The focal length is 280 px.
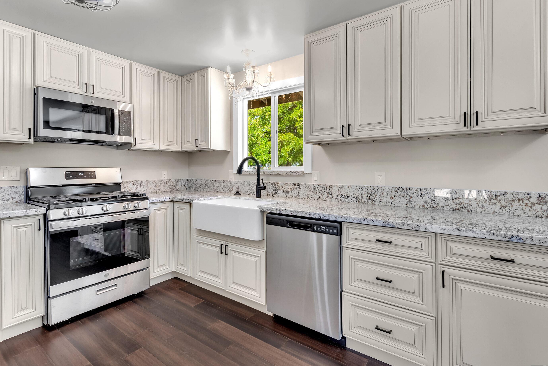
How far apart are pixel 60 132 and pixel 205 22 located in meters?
1.56

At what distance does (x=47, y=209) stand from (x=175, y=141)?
5.15 feet

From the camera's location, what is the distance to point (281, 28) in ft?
7.47

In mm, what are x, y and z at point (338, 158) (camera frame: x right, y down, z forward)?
(599, -232, 2561)

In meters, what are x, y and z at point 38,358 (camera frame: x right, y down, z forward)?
(-1.50, 1.11, 1.76)

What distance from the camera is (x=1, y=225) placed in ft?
6.22

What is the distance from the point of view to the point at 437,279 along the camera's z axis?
154 cm

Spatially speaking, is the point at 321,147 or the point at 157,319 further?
the point at 321,147

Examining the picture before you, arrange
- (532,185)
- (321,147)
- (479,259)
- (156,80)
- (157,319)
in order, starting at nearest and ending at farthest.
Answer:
1. (479,259)
2. (532,185)
3. (157,319)
4. (321,147)
5. (156,80)

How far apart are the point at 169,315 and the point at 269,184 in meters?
1.54

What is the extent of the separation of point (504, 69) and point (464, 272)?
1.20m

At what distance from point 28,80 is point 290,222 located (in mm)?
2407

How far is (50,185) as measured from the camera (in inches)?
99.5

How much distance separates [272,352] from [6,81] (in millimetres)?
2814

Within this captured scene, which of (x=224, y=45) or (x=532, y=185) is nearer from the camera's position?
(x=532, y=185)

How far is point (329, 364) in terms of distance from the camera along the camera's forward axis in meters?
1.73

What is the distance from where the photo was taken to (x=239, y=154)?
335 centimetres

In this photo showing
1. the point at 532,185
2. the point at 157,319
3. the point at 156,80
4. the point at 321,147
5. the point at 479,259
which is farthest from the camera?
the point at 156,80

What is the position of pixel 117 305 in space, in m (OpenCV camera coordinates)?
(-1.39, 1.09, 2.46)

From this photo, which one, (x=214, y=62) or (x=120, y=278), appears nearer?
(x=120, y=278)

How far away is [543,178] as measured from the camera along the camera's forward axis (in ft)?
5.76

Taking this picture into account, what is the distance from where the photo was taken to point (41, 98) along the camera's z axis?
2.23 metres

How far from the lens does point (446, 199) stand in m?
2.04
